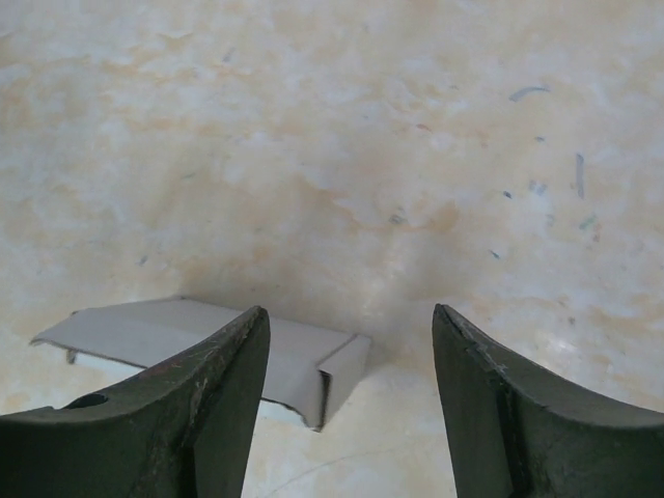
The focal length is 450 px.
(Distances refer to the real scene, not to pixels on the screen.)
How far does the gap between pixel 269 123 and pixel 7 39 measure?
0.22 metres

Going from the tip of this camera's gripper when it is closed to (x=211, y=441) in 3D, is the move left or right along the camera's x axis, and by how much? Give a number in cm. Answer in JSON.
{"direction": "left", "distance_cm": 3.0}

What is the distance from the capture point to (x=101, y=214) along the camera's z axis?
31.5 centimetres

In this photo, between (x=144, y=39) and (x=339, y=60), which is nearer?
(x=339, y=60)

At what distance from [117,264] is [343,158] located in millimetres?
168

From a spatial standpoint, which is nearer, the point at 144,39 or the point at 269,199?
the point at 269,199

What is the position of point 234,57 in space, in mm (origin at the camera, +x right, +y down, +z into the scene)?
(-62, -124, 294)

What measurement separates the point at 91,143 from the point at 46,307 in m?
0.12

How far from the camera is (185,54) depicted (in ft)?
1.00

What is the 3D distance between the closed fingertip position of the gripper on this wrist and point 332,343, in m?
0.09

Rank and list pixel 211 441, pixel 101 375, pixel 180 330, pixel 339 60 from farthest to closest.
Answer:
pixel 101 375 > pixel 339 60 > pixel 180 330 > pixel 211 441

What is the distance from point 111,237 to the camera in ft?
1.02

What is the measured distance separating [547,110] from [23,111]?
35.7 centimetres

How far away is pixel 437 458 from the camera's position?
0.809 feet

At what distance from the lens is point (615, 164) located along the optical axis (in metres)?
0.23

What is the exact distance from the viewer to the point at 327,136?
27.4 cm

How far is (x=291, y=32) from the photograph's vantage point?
0.934ft

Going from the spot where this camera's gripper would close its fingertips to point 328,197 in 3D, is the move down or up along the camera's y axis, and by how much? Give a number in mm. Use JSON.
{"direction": "up", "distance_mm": 52}

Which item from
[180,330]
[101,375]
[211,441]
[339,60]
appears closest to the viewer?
[211,441]

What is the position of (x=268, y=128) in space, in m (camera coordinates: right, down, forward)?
(-0.039, -0.076, 0.285)

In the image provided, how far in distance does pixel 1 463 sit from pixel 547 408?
6.7 cm

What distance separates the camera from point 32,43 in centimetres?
33.9

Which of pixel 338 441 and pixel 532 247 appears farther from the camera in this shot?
pixel 338 441

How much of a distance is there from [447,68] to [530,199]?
0.09 m

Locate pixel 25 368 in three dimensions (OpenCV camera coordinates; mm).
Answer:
(-214, 84, 326)

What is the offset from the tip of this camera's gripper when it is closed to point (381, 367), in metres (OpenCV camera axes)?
(0.022, 0.047, 0.109)

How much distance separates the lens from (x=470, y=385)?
9.6 cm
